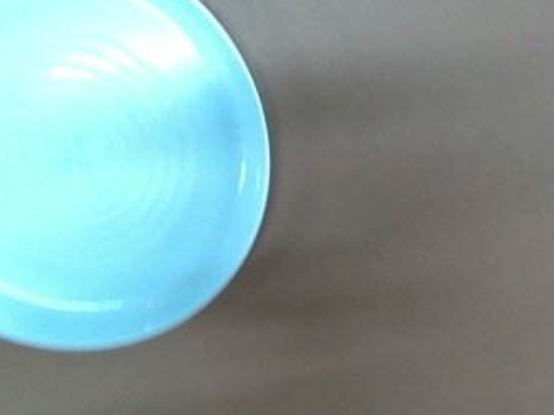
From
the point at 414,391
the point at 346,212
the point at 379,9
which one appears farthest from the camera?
the point at 414,391

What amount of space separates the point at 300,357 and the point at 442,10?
0.191 m

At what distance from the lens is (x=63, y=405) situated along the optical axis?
0.347m

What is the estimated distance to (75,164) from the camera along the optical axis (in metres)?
0.318

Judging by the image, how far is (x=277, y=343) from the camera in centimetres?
34.3

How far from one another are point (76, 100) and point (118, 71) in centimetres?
2.3

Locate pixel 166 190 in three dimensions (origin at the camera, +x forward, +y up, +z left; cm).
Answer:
(32.2, 0.7, 5.3)

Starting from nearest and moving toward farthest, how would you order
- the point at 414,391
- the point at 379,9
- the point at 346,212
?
1. the point at 379,9
2. the point at 346,212
3. the point at 414,391

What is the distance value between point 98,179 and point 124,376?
106mm

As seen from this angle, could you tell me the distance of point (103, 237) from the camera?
1.069ft

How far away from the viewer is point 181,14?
11.85 inches

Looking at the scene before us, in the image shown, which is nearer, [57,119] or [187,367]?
[57,119]

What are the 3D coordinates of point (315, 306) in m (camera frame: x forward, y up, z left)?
(0.339, -0.053, -0.021)

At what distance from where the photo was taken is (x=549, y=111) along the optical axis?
319 millimetres

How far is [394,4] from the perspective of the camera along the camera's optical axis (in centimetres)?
30.6

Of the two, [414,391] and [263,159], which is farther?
[414,391]

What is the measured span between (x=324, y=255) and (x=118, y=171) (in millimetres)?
110

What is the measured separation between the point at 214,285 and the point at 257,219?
4.0 cm

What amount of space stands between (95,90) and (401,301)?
0.185 metres

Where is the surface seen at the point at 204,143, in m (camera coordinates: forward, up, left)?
(0.316, 0.030, 0.034)

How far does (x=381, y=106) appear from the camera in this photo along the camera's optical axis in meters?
0.317

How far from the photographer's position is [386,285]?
1.106 feet
